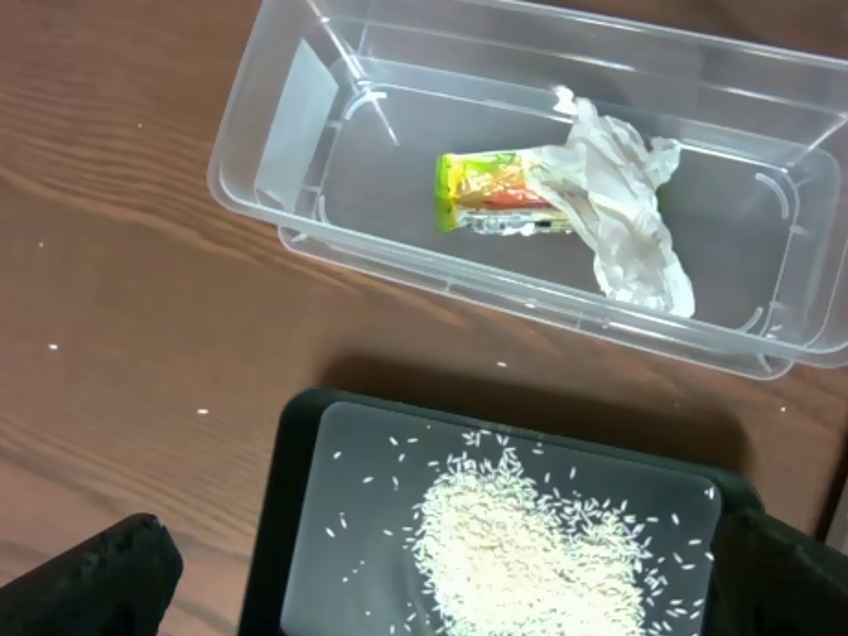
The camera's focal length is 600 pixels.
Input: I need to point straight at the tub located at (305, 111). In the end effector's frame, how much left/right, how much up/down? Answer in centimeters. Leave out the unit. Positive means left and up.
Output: +8.2, +3.3
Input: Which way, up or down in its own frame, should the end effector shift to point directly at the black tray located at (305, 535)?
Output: down
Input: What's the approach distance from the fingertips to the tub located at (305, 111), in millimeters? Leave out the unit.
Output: 319
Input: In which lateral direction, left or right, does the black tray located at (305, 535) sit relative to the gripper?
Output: left
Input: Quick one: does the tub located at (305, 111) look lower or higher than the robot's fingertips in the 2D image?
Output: higher
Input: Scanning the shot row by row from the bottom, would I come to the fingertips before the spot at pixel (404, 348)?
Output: yes
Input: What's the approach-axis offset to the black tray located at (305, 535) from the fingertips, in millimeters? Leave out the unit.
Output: 217
